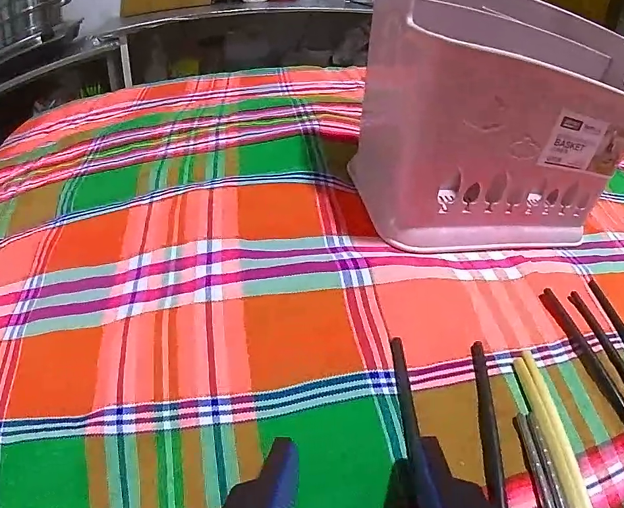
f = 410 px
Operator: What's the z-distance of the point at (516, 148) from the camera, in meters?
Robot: 0.174 m.
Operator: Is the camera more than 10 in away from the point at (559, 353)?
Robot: Nope.
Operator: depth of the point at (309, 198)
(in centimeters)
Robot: 22.8 cm.
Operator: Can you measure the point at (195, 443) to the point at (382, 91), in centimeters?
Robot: 18.3 cm.
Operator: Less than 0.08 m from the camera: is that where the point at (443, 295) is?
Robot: Nope.
